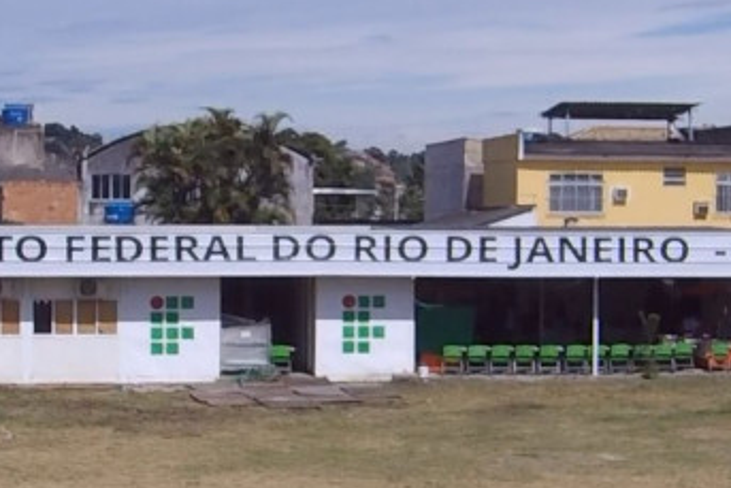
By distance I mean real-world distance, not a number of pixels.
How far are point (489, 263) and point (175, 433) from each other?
1120 cm

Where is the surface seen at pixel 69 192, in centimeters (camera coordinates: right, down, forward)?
(-1065, -183, 6491)

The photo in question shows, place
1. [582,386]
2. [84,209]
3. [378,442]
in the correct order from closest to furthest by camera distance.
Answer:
[378,442] → [582,386] → [84,209]

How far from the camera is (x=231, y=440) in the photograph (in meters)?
29.2

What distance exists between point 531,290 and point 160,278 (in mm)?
9614

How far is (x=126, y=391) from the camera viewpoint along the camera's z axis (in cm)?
3759

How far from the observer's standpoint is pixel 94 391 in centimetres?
3752

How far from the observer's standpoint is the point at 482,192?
54749 mm

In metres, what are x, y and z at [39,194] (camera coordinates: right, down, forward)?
(-11.65, -1.75, 64.57)

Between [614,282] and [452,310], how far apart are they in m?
5.36

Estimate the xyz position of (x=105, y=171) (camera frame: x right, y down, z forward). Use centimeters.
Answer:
(-1032, -287, 7162)

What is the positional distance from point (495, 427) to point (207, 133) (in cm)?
2950

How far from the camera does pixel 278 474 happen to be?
25.0 meters

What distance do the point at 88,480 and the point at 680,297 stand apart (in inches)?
917

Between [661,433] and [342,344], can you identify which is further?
[342,344]

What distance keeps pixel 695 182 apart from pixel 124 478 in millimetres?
29214

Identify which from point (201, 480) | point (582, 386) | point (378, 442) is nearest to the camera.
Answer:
point (201, 480)

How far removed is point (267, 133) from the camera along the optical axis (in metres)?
58.9

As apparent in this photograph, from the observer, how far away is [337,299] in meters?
39.6

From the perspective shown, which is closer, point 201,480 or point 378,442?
point 201,480

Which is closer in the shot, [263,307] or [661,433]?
[661,433]

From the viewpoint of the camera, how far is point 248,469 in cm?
2547

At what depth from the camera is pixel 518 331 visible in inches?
1702
